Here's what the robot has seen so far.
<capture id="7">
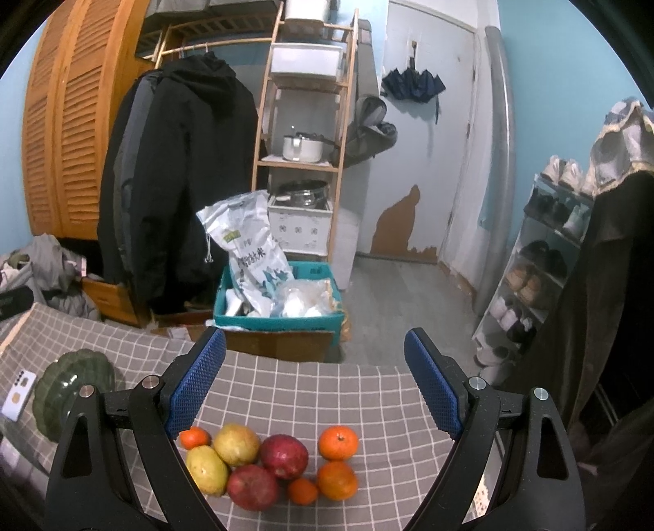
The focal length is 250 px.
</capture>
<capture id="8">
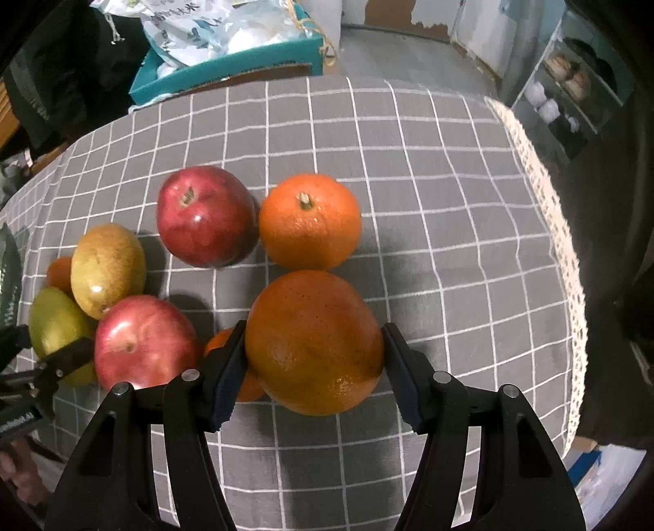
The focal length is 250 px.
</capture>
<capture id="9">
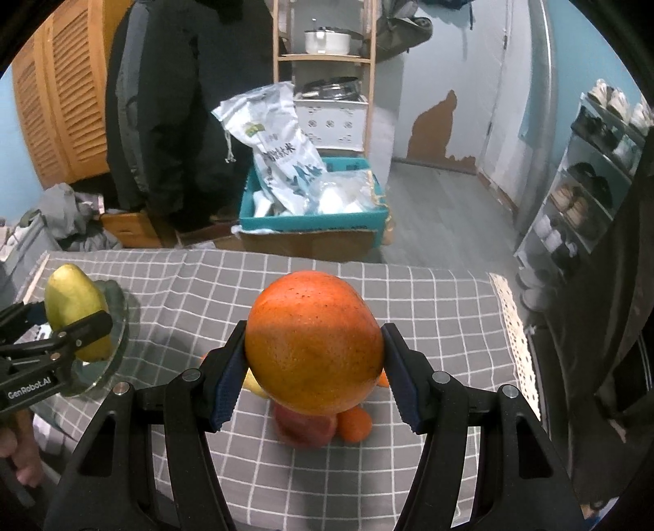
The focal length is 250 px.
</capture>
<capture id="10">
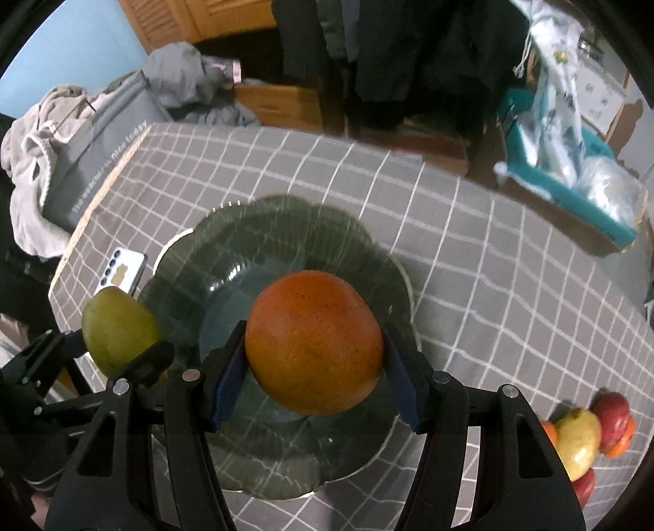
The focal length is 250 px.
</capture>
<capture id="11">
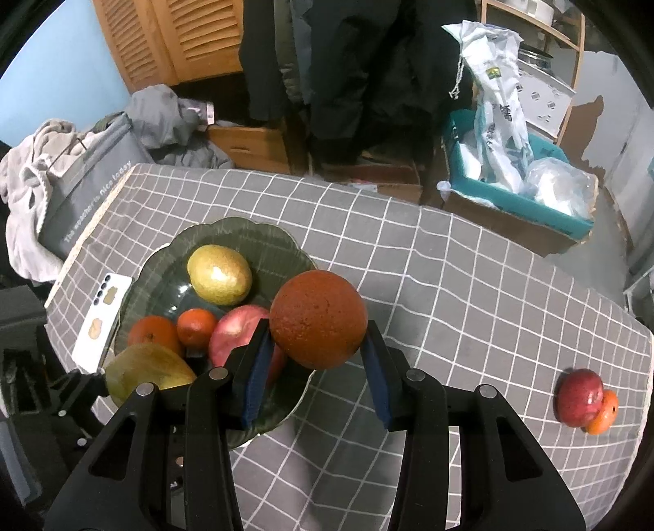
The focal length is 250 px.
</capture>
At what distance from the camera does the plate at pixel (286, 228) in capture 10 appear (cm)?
22.1 centimeters
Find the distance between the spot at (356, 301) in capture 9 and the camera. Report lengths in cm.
9.9 centimeters
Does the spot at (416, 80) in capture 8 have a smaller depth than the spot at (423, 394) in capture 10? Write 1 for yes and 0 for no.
0
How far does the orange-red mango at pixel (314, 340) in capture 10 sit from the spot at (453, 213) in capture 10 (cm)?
19.8 centimeters
